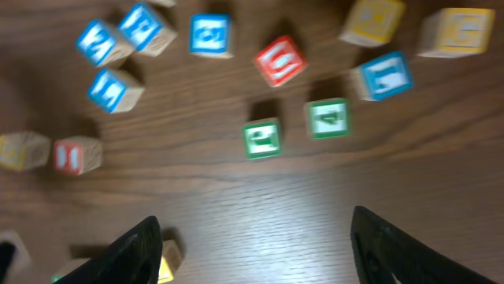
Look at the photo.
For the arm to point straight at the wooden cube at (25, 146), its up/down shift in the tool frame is 1.6 inches down.
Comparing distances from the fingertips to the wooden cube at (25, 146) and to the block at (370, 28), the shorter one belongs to the block.
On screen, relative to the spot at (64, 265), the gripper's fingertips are higher.
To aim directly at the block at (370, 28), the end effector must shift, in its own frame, up.
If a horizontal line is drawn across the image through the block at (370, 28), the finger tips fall below it.
